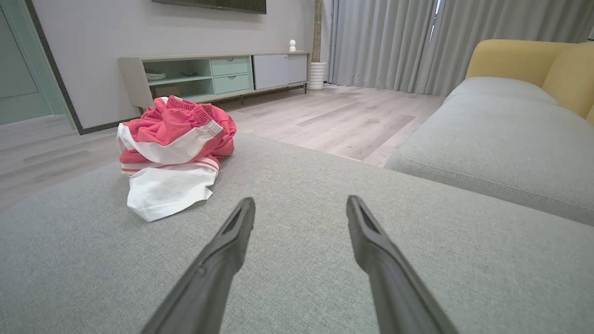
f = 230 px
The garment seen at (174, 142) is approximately 16.6 cm in width.
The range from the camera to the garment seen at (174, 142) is 28.8 cm.
